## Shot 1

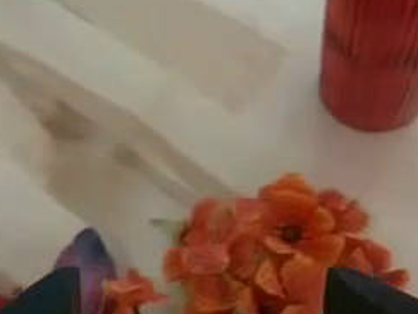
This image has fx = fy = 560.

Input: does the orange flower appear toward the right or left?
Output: Right.
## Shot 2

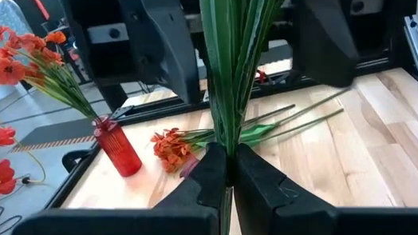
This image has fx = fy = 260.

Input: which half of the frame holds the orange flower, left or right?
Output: Left.
